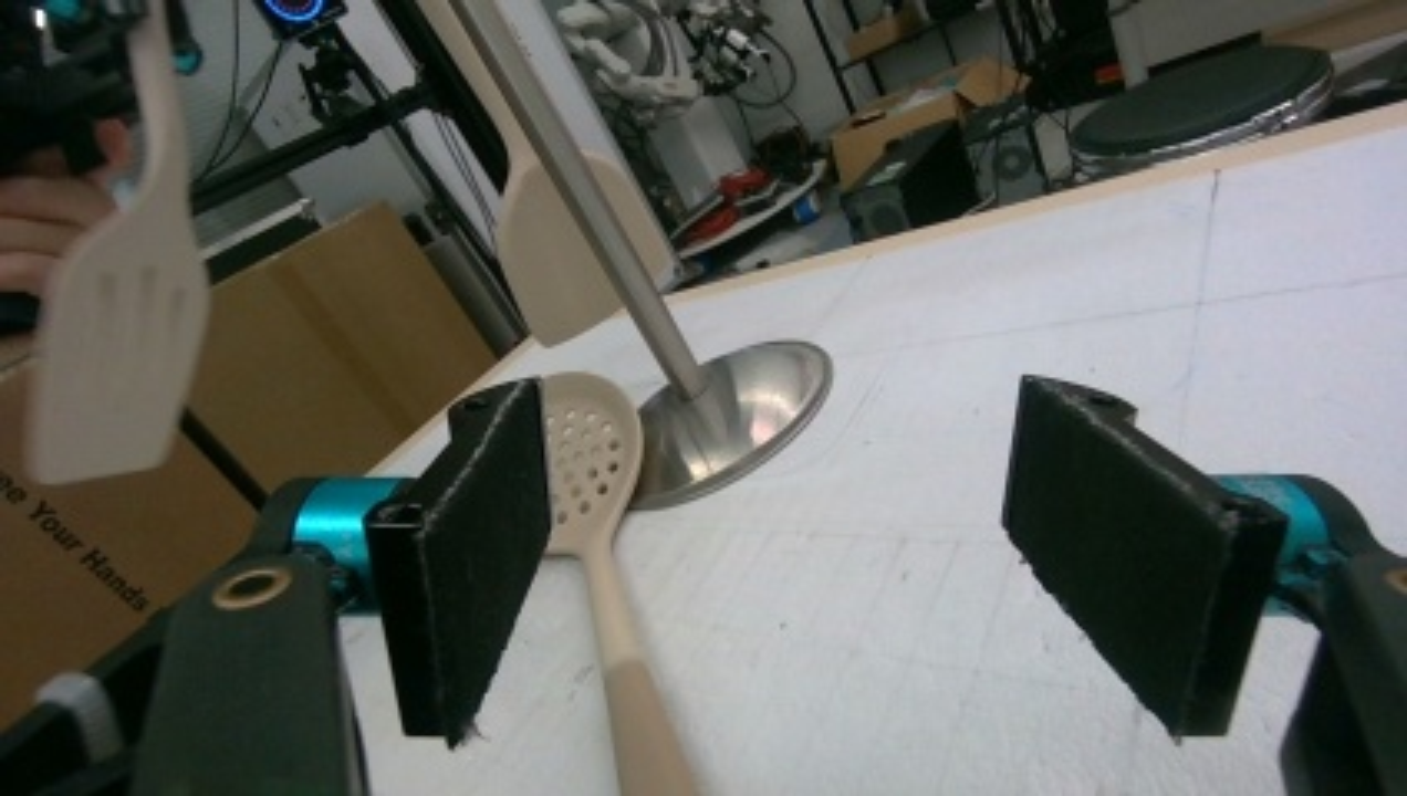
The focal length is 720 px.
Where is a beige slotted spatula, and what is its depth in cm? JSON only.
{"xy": [124, 313], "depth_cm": 26.9}
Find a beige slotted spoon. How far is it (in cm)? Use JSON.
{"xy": [592, 422], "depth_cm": 39.3}
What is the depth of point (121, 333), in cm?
27.1
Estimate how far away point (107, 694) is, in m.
0.061
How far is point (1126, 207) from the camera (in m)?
0.375
